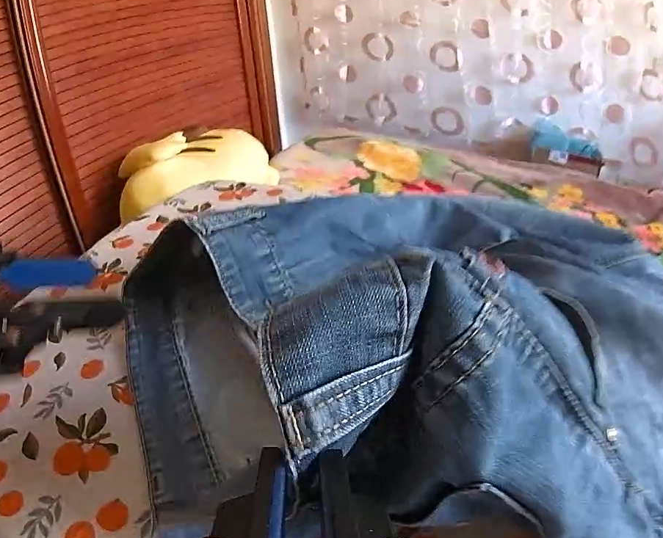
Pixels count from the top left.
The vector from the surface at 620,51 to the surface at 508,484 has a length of 194.9 cm.
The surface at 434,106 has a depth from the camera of 193.4 cm.
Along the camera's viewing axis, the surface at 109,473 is 22.5 cm out.
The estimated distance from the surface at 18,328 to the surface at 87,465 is 11.3 cm.
